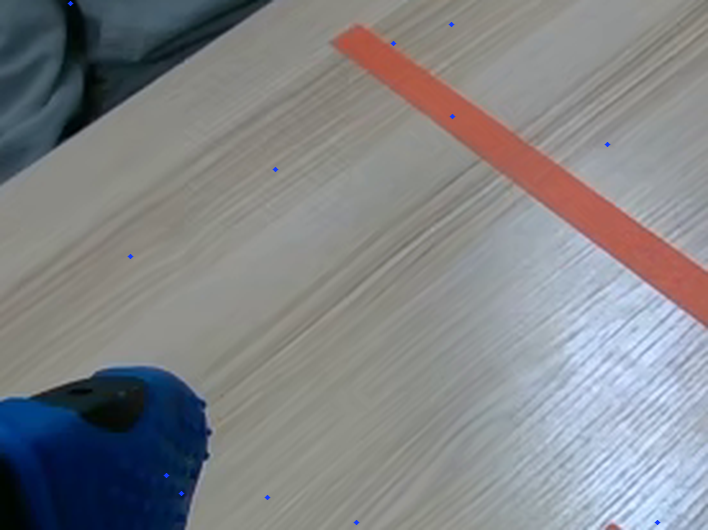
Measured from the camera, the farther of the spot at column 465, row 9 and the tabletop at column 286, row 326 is the spot at column 465, row 9.
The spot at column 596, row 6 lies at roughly 52.2 cm from the camera.
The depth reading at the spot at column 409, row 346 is 42.6 cm.
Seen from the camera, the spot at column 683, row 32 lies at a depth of 49.0 cm.
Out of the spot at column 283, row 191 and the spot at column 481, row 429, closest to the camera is the spot at column 481, row 429.
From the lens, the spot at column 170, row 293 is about 49.4 cm away.
